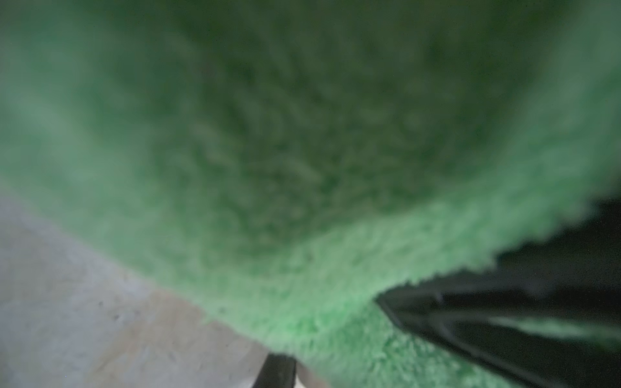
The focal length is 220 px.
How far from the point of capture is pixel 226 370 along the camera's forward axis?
3.37 inches

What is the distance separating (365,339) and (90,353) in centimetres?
9.2

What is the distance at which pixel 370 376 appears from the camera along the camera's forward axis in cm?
6.5

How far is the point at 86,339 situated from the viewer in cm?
7.1

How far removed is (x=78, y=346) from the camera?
2.76 inches

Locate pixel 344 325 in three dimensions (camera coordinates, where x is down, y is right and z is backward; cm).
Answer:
(4.0, 0.9, -7.7)

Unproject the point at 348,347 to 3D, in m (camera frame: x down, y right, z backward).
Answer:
(0.046, 0.011, -0.075)

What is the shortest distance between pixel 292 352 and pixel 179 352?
43 millimetres

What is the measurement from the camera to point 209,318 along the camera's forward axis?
0.267 feet

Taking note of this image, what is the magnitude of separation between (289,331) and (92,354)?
0.066 meters

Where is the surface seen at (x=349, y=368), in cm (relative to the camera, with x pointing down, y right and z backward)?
(5.3, 1.1, -7.5)

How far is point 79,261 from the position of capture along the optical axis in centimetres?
6.8

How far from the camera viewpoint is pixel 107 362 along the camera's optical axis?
73 mm

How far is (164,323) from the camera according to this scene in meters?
0.078

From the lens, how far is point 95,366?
0.072m
